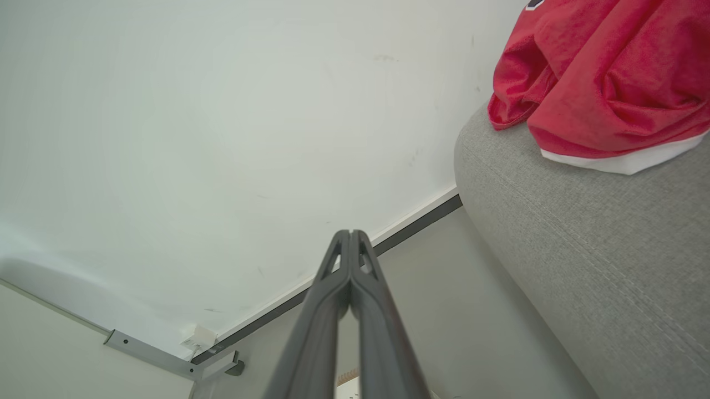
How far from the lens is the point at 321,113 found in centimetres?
55.9

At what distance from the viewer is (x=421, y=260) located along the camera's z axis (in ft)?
2.154

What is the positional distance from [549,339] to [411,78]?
513 millimetres

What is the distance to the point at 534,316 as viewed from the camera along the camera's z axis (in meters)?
0.424

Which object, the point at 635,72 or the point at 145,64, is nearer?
the point at 635,72

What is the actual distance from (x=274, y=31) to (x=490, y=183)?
0.453m

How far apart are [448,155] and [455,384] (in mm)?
460

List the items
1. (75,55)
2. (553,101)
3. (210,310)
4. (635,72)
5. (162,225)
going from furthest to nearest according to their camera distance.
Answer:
1. (210,310)
2. (162,225)
3. (75,55)
4. (553,101)
5. (635,72)

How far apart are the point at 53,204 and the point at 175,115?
0.412m

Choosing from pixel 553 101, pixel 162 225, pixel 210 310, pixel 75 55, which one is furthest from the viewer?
pixel 210 310

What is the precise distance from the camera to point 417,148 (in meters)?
0.618

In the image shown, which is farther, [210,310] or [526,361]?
[210,310]

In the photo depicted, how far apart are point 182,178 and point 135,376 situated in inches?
21.73

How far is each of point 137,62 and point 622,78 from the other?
0.679 m

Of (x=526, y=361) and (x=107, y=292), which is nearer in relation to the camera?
(x=526, y=361)

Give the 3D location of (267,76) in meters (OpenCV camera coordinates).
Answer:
(-0.164, -0.245, 0.514)

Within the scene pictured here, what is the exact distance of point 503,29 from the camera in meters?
0.501

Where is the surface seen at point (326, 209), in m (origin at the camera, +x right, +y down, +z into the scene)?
(-0.065, 0.019, 0.681)

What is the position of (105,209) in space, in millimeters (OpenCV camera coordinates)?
(-600, 16, 630)

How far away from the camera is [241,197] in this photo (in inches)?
25.41

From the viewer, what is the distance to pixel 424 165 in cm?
64.2

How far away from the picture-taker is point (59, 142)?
21.17 inches

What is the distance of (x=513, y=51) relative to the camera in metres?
0.240
